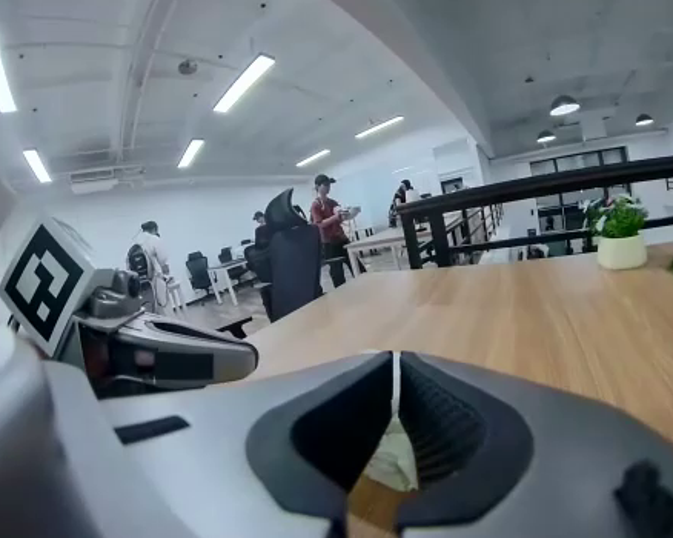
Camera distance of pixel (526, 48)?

roughly 1.80m

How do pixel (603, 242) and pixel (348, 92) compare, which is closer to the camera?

pixel (603, 242)

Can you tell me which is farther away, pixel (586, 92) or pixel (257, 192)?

pixel (257, 192)

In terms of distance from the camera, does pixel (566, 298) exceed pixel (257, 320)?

no

